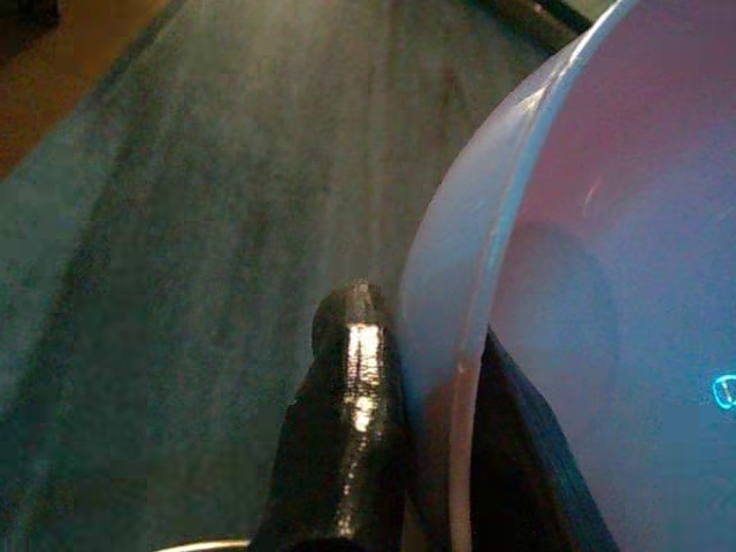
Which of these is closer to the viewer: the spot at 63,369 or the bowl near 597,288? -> the spot at 63,369
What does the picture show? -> A close-up from a gripper shows its dark fingers on either side of the rim of a bluish-purple bowl, above a dark greyish surface.
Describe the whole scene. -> Two dark gripper fingers, one of them shiny, pinch the edge of a bluish-purple bowl that fills the right side of the view. Below is a dark grey-green surface with faint streaks. A brownish-orange area shows in the top left corner, and the lighting is dim.
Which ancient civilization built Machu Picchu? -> Machu Picchu was built by the Inca in the 15th century.
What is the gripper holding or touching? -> It is gripping the rim of a smooth, bluish-purple bowl-like container.
